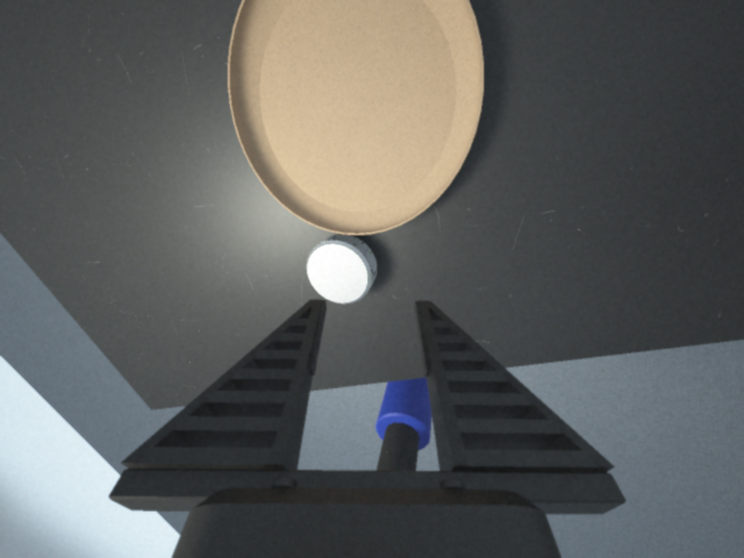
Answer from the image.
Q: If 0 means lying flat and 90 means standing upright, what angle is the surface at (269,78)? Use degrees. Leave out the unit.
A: 0
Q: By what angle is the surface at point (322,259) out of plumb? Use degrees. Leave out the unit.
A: 90
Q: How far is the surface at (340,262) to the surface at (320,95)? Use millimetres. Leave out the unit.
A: 175
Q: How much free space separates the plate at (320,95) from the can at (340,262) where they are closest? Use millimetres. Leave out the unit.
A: 8
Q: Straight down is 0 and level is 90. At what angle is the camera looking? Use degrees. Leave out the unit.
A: 29
